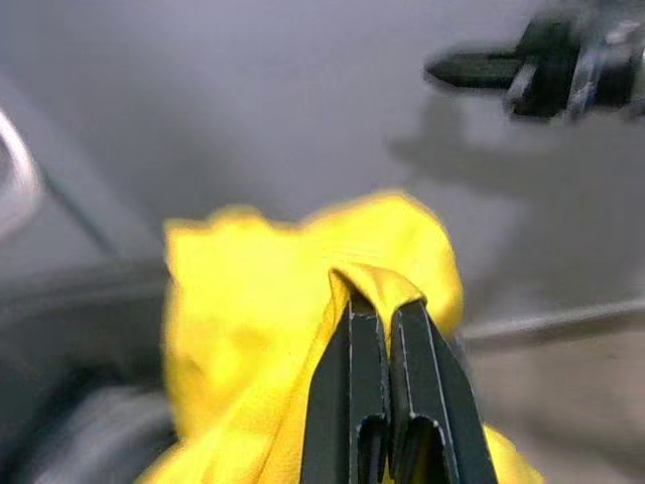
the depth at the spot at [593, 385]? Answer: about 895 mm
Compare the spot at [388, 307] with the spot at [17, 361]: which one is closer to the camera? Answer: the spot at [388, 307]
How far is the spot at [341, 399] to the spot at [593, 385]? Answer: about 1052 mm
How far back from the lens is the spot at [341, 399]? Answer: about 73 mm
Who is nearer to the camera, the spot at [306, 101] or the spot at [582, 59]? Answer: the spot at [582, 59]
